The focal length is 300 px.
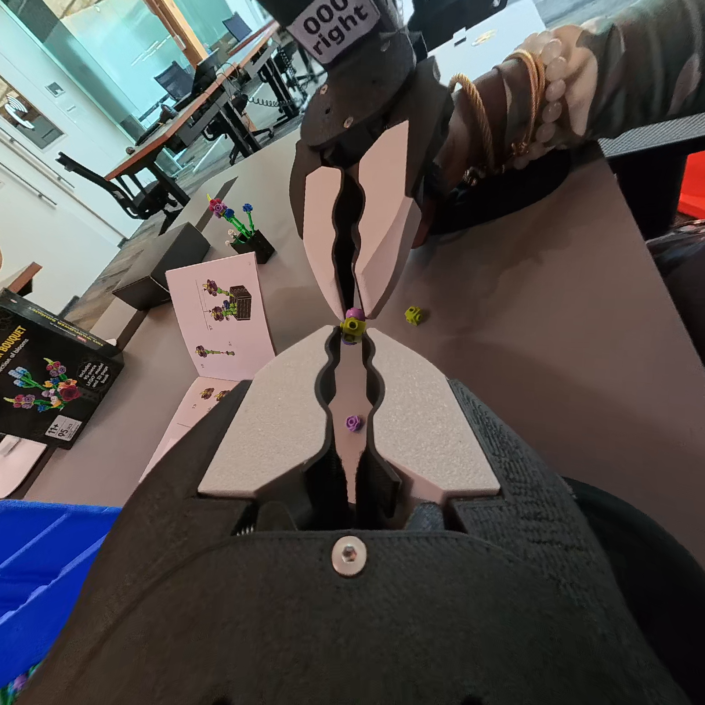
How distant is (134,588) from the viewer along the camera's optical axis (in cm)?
4.9

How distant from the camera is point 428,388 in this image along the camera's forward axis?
0.298 ft

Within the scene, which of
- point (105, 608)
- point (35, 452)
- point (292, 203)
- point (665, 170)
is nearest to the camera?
point (105, 608)

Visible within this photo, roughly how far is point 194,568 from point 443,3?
2258 mm

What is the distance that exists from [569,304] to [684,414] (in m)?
0.070

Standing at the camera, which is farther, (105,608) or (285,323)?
(285,323)

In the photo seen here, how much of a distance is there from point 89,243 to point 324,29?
5.270 m

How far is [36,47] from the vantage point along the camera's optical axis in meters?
3.618

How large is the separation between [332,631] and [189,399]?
0.917 ft

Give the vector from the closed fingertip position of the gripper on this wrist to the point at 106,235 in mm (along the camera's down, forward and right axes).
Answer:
(-1611, 3943, -3401)

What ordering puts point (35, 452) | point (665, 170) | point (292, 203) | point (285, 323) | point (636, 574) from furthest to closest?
point (35, 452)
point (665, 170)
point (285, 323)
point (292, 203)
point (636, 574)

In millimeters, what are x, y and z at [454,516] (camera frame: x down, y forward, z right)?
(33, 60, 21)

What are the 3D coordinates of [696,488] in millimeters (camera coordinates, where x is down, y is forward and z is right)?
(49, 107, 125)

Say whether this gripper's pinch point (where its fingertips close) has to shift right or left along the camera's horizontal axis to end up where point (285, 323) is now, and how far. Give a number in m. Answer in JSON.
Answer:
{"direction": "left", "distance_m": 0.062}

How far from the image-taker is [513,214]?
8.69 inches

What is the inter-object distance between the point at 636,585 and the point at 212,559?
0.415 feet

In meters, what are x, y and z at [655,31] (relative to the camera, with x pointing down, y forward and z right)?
(-0.194, 0.179, 0.183)

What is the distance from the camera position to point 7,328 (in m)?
0.306

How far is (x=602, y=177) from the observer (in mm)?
201

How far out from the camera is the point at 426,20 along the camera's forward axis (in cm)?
147.1

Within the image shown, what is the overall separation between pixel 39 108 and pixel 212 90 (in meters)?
3.385

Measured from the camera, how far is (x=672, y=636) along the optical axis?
0.277 ft

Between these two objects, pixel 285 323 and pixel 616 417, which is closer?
pixel 616 417

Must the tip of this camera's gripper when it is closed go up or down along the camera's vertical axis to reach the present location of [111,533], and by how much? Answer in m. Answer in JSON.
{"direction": "down", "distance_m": 0.044}

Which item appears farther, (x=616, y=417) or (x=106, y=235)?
(x=106, y=235)

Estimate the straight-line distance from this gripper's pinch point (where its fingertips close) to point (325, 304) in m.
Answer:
0.129

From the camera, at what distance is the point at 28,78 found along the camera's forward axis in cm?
353.6
